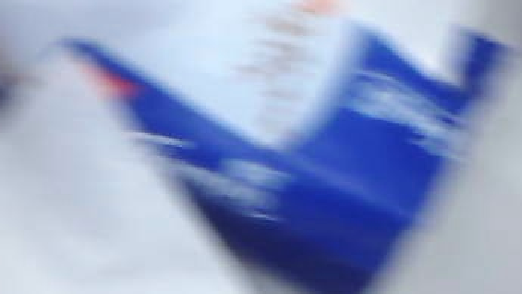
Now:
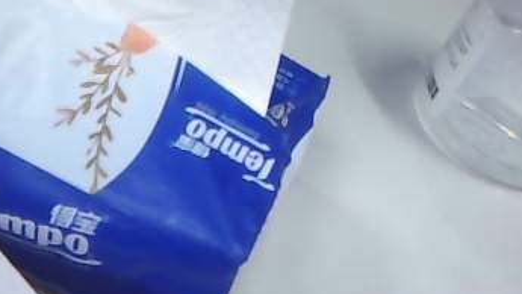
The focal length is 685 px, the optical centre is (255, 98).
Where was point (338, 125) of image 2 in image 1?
[513, 98]
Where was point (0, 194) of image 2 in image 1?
[183, 146]
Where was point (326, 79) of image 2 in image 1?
[510, 48]
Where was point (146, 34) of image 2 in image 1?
out of view
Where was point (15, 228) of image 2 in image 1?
[196, 178]
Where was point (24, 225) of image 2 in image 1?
[205, 176]
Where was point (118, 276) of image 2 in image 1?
[291, 233]
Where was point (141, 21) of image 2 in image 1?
out of view
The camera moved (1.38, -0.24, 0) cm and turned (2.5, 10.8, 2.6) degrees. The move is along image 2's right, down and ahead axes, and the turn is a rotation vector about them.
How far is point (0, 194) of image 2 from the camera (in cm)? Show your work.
In image 1: (183, 146)
Lens distortion: small
Without the rotation = (183, 146) rotated by (-2.5, -10.8, -2.6) degrees = (51, 185)
Disparity in x = 51 - 0 = 51 px
Pixels from centre = 51 - 255 = -204 px
Depth = (focal length * move right - pixels from centre * move ahead) / disparity = (685 * 1.38 - (-204) * 0) / 51 = (945.3 - 0) / 51 = 945.3 / 51 = 18.5 cm
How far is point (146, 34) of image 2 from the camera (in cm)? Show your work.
In image 1: out of view, so can't triangulate
Estimated depth ~ 20.9 cm
